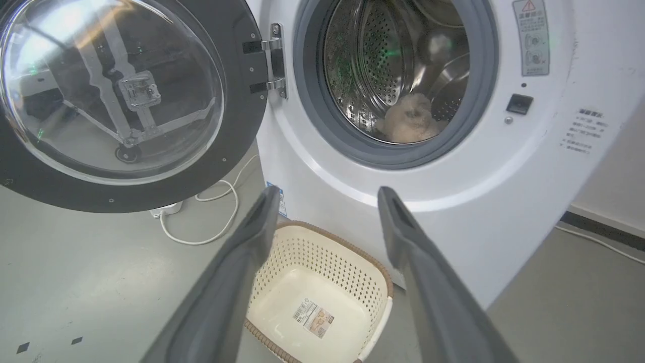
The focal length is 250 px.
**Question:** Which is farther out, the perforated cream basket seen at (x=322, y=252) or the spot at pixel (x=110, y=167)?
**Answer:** The perforated cream basket seen at (x=322, y=252).

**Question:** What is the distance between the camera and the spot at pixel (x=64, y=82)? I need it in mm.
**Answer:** 297 mm.

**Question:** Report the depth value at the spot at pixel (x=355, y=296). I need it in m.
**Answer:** 0.572 m.

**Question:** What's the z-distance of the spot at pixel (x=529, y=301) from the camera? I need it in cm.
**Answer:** 56.6 cm.

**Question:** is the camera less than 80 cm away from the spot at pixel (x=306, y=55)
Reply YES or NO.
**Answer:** YES.

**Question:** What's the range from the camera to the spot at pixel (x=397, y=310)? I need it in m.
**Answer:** 0.563 m.

